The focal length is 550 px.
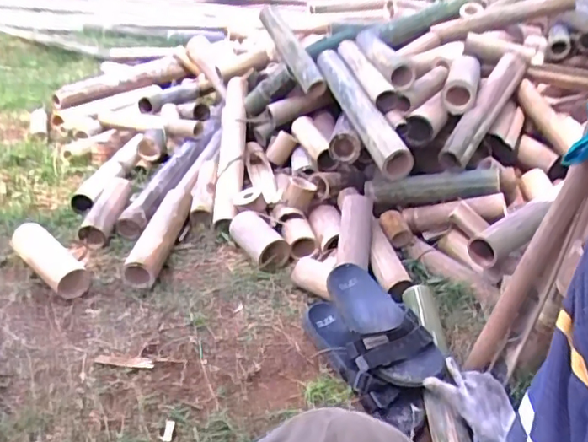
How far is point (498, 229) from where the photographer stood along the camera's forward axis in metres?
1.017

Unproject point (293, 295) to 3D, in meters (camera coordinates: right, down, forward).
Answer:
(-0.001, 0.147, 1.085)

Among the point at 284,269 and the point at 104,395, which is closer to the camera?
the point at 104,395

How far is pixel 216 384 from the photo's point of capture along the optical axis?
88.8 cm

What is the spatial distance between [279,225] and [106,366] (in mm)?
494

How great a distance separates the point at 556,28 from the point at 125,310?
1.440 m

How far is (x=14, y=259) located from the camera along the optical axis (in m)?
1.159

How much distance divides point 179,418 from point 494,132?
92.0 centimetres

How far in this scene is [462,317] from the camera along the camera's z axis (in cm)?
103.3

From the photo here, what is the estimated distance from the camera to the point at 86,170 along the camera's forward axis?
1.583m

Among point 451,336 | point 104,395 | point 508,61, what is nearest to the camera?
point 104,395

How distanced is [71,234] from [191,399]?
23.45 inches

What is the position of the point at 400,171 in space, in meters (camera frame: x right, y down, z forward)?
(0.208, -0.096, 1.075)

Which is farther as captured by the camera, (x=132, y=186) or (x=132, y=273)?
(x=132, y=186)

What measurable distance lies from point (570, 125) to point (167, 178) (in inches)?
40.69

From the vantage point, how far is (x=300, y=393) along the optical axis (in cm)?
89.1

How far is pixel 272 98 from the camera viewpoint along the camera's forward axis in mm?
1565

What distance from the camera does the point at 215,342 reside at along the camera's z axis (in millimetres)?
953

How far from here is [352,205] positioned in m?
1.121

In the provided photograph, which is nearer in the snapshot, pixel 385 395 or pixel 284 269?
pixel 385 395

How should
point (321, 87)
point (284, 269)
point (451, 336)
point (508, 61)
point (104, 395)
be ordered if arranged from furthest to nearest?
point (321, 87)
point (508, 61)
point (284, 269)
point (451, 336)
point (104, 395)

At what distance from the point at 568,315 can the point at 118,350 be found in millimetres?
770

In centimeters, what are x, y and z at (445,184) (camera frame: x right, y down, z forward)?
(33.3, -8.1, 121.3)
